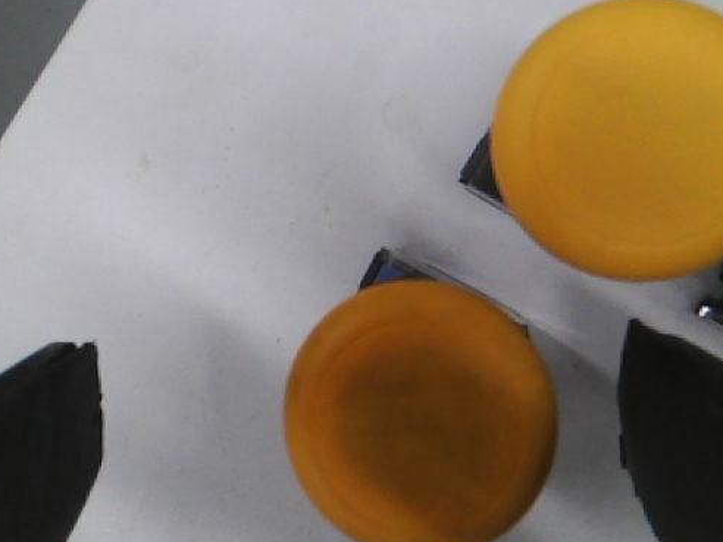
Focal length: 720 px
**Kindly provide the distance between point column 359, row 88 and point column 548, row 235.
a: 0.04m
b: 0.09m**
b

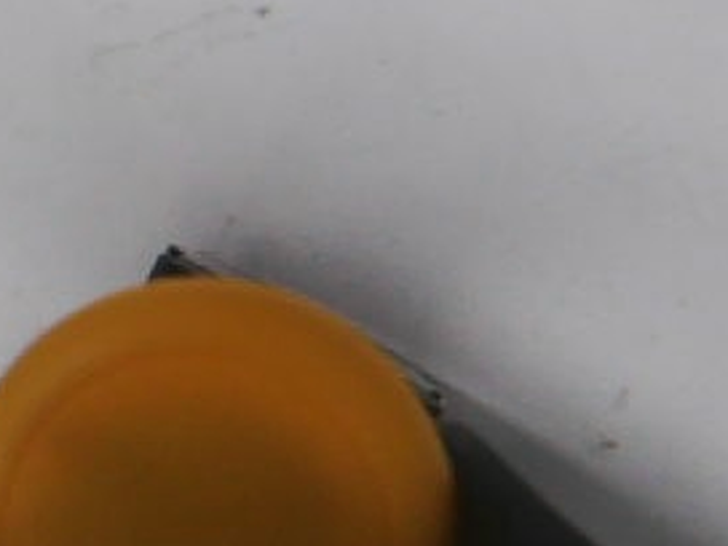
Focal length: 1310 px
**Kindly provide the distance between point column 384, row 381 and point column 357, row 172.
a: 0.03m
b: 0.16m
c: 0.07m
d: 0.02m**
c

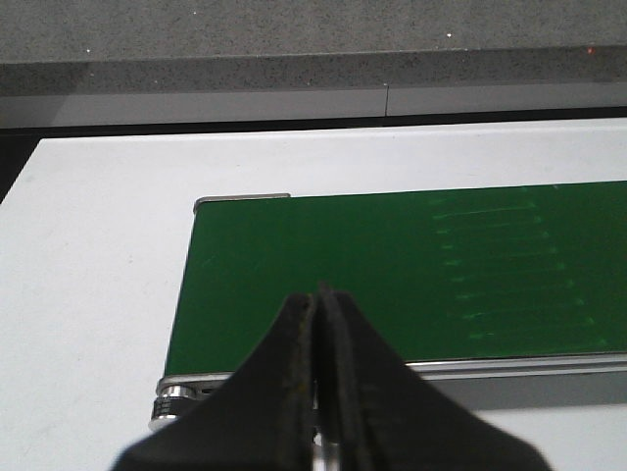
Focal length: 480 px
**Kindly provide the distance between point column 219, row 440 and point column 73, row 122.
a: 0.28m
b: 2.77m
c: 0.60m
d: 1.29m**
c

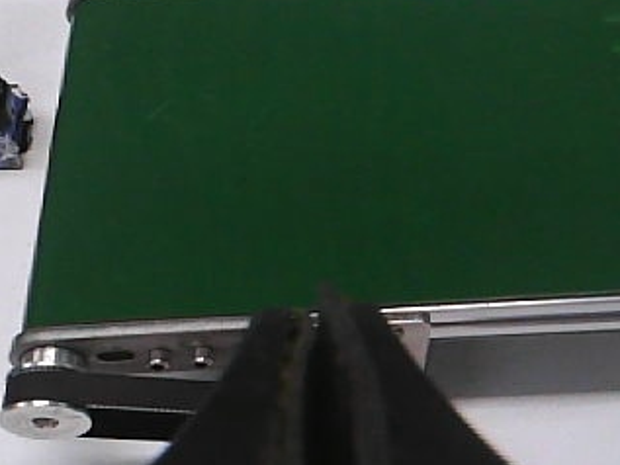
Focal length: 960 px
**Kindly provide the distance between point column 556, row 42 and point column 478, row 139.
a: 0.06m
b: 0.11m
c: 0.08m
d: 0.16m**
a

